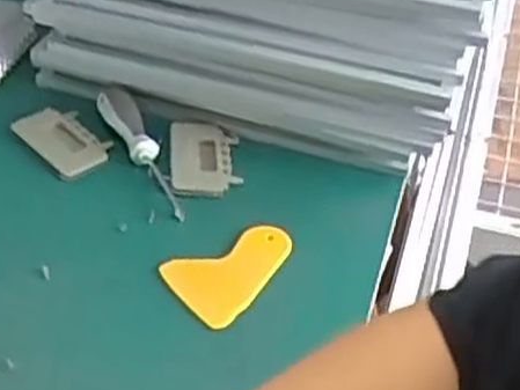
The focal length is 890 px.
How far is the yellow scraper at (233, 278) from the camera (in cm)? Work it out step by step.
Edge pixels: (169, 289), (292, 240)
True span parallel to the image plane ≈ 9.7 cm
Span in pixels = √((292 − 169)² + (289 − 240)²) = 132 px
Distance from the camera = focal length × true span / span in pixels = 890 × 9.7 / 132 = 65.4 cm
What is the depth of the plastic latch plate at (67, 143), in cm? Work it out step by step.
Edge pixels: (35, 112), (95, 168)
True span parallel to the image plane ≈ 6.8 cm
Span in pixels = √((95 − 35)² + (168 − 112)²) = 82 px
Distance from the camera = focal length × true span / span in pixels = 890 × 6.8 / 82 = 73.8 cm
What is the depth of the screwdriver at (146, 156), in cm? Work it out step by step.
Edge pixels: (99, 91), (184, 219)
True span parallel to the image plane ≈ 12.5 cm
Span in pixels = √((184 − 99)² + (219 − 91)²) = 154 px
Distance from the camera = focal length × true span / span in pixels = 890 × 12.5 / 154 = 72.2 cm
